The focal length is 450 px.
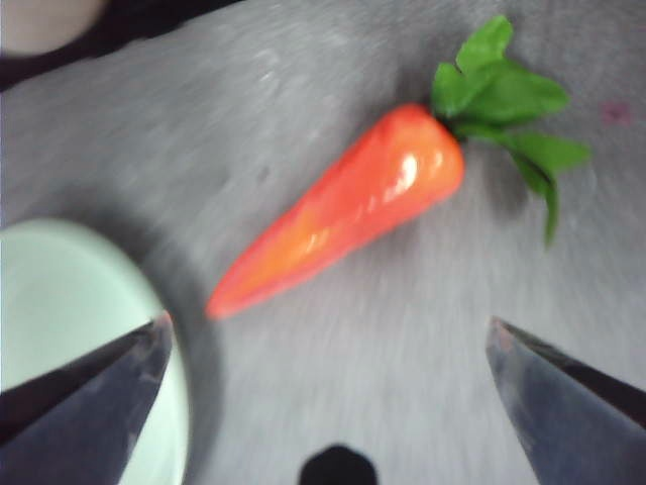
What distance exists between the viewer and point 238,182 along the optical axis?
245mm

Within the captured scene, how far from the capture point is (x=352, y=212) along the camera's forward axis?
19.0 centimetres

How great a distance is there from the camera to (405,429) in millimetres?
214

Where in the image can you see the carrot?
[338,217]

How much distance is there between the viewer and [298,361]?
233 mm

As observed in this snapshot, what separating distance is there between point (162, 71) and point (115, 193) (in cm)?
7.7

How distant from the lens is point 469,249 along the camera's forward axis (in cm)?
20.5

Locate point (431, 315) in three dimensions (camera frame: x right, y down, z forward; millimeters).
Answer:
(46, 35, 211)

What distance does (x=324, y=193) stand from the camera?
0.643 ft

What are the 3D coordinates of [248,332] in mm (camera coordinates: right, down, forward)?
(-44, 49, 243)

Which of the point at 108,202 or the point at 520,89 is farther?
the point at 108,202

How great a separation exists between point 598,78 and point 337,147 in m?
0.12

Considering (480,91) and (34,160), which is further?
(34,160)

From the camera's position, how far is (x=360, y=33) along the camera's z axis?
0.728ft

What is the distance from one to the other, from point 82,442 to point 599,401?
102 millimetres

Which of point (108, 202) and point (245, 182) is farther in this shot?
point (108, 202)

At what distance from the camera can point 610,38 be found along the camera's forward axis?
18.6cm

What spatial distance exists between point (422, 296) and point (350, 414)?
0.226ft
